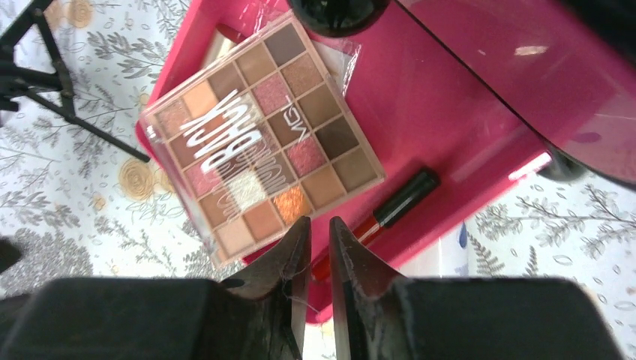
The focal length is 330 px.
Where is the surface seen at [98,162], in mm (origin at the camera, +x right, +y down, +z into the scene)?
(-210, -20, 304)

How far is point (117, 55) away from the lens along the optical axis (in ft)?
0.94

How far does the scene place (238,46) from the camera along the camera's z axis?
0.18m

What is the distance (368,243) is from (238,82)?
115mm

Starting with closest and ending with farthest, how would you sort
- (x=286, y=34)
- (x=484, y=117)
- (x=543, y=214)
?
1. (x=484, y=117)
2. (x=286, y=34)
3. (x=543, y=214)

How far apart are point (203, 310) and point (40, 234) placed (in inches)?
16.17

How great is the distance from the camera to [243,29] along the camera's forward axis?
0.611 ft

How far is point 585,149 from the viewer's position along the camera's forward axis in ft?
0.27

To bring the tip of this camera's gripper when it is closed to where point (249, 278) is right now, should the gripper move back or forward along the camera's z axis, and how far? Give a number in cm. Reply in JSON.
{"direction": "back", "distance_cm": 7.2}

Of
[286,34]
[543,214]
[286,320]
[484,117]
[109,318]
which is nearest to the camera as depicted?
[109,318]

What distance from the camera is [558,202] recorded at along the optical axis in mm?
211

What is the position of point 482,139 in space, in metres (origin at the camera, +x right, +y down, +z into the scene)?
(0.077, -0.021, 0.153)

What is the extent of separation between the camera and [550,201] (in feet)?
0.70

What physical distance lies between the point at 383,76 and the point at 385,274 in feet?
0.38

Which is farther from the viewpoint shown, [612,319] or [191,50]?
[612,319]

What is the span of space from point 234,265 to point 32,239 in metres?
0.23

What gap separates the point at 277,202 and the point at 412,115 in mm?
84

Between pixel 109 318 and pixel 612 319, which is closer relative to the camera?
pixel 109 318

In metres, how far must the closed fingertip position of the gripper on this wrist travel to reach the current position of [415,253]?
0.05

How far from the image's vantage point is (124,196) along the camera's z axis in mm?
299

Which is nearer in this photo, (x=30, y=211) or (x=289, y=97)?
(x=289, y=97)

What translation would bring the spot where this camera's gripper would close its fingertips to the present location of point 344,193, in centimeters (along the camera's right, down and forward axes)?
(1.3, -1.3, 1.9)

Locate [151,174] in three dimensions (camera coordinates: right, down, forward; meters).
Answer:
(-0.152, -0.008, 0.290)

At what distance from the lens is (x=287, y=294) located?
0.227 ft

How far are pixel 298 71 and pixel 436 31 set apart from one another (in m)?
0.09

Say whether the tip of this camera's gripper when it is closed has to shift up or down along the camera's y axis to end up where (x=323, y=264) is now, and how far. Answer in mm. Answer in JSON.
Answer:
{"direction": "down", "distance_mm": 33}

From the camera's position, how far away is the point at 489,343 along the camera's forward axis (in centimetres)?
2.9
